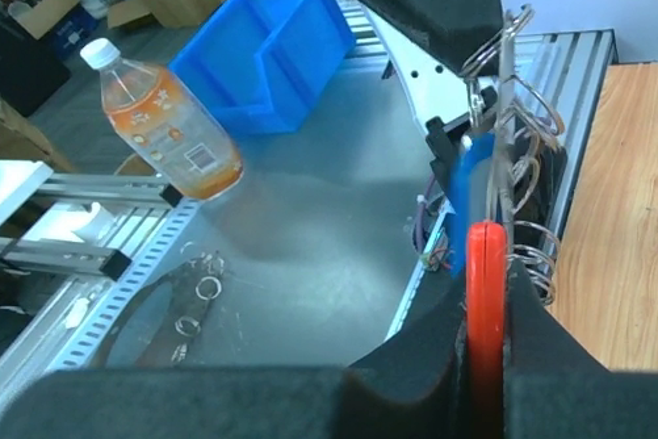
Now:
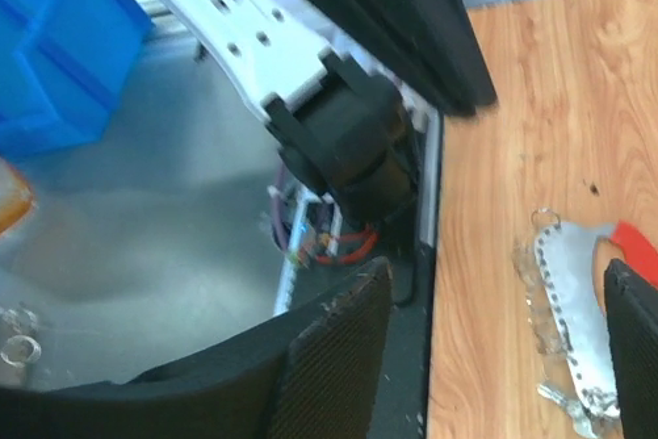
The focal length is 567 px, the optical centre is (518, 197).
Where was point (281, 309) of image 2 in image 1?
[406, 303]
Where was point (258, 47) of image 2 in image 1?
[433, 74]
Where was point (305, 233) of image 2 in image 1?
[439, 240]
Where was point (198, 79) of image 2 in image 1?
[381, 93]
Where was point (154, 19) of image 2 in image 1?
[358, 40]
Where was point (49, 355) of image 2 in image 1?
[226, 297]
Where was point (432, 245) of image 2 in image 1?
[547, 275]
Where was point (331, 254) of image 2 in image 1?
[457, 263]
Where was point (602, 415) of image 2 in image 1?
out of view
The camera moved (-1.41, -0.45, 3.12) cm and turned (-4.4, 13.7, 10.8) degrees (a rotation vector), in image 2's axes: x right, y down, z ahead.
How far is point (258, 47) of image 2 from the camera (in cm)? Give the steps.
In image 1: (433, 74)
Lens distortion: small
With the camera's turn undone = (433, 74) rotated by (4.4, -13.7, -10.8) degrees = (255, 50)
Shift in x = 255 - 258 = -3 px, too small to triangulate
Estimated depth ~ 34.6 cm
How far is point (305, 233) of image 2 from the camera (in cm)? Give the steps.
In image 1: (439, 240)
Lens distortion: small
With the camera's turn undone = (439, 240) rotated by (4.4, -13.7, -10.8) degrees = (301, 226)
Shift in y = 226 - 233 = -7 px, too small to triangulate
Estimated depth ~ 48.8 cm
